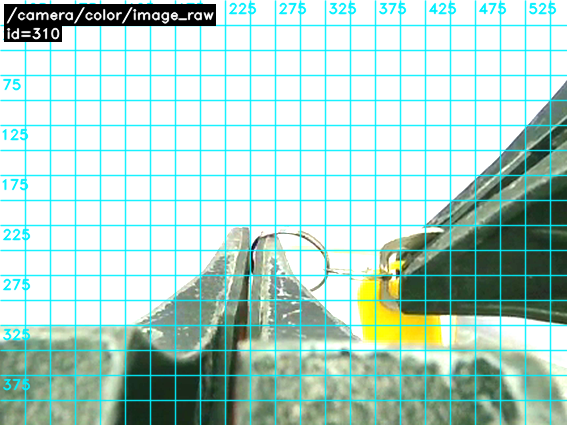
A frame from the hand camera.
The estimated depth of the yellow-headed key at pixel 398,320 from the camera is fifteen centimetres.
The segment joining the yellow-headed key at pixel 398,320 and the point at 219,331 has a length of eight centimetres.
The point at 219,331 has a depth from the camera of eight centimetres.
